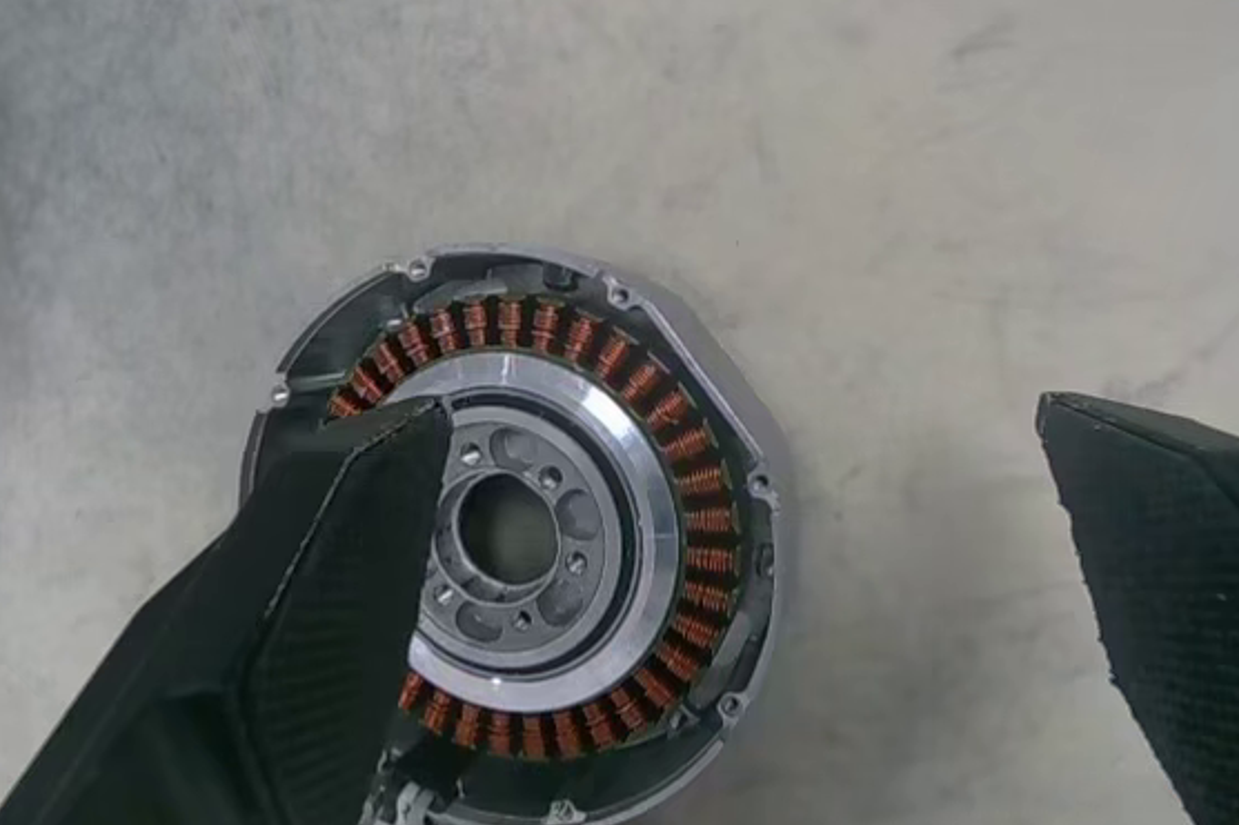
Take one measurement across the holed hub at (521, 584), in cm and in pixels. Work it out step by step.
True size ≈ 4.2 cm
Edge pixels: (504, 676), (551, 424)
Apparent size = √((551 - 504)² + (676 - 424)²) = 256 px
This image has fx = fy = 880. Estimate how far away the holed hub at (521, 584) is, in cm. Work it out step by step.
Depth = focal length × true size / apparent size = 880 × 4.2 / 256 = 14.4 cm
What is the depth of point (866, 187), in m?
0.13
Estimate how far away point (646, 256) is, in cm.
14.4
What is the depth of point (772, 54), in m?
0.14
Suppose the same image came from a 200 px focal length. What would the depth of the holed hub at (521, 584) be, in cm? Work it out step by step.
Depth = focal length × true size / apparent size = 200 × 4.2 / 256 = 3.3 cm
